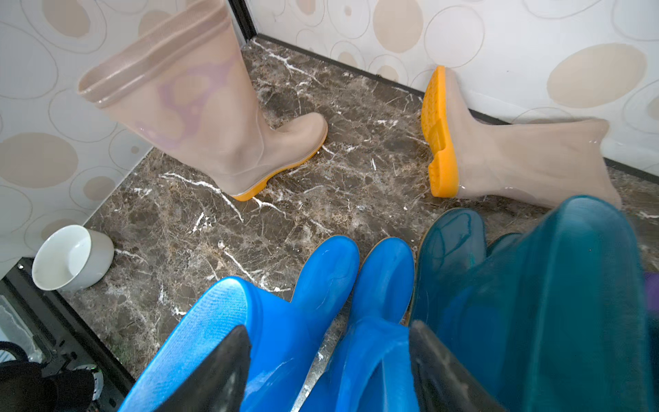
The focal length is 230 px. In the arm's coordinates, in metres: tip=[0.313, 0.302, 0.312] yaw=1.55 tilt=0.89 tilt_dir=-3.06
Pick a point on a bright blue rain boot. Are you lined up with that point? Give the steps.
Bright blue rain boot: pixel (287, 328)
Spot straight below the gripper: (350, 321)
Offset right in the image ≈ -0.048 m
Offset up in the image ≈ -0.003 m
Image right, in the arm's axes = (cos(yaw), sin(yaw)) = (cos(1.55), sin(1.55)) = (0.021, 1.000)
Image up, in the arm's axes = (-sin(yaw), cos(yaw)) = (-1.000, 0.021)
Move = offset right × image right + offset up × image up = -0.048 × (0.021, 1.000) + (-0.003) × (-1.000, 0.021) = (0.002, -0.048) m
Goal = tip + move = (0.313, 0.302) + (0.002, -0.048) = (0.315, 0.254) m
Length of the move = √(0.002² + (-0.048)²) = 0.048 m
Lined up (within 0.02 m)? 0.048 ≥ 0.02, so no
